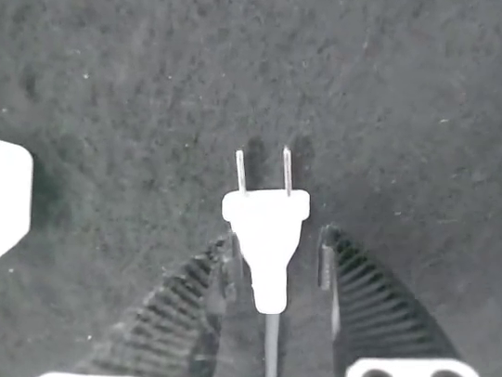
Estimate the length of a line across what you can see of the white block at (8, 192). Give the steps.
Physical size ≈ 3.0 cm
Opposite edges: (8, 142), (8, 250)
Size in pixels = 250 − 142 = 108 px
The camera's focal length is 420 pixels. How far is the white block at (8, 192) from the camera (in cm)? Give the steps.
Depth = focal length × physical size / size in pixels = 420 × 3.0 / 108 = 11.7 cm
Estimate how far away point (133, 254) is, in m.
0.132
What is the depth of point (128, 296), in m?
0.138
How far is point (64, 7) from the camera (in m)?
0.105
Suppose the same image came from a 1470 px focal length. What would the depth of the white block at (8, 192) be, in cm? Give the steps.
Depth = focal length × physical size / size in pixels = 1470 × 3.0 / 108 = 40.8 cm
